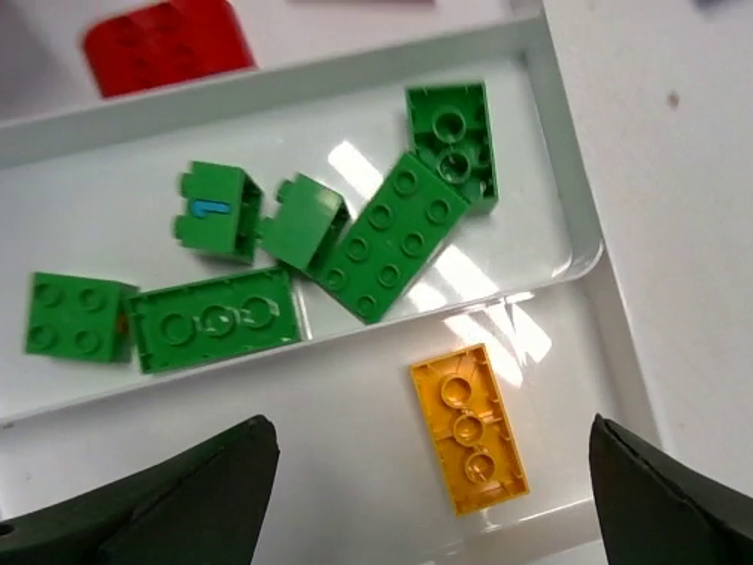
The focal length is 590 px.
In this photo, which way should my eyes move to go from the yellow lego seen at x=458, y=391 to the green brick seen at x=193, y=324, left or right?
=> left
With the camera held level facing south, which way from centre lies the green brick seen at x=193, y=324, east or west?
=> east
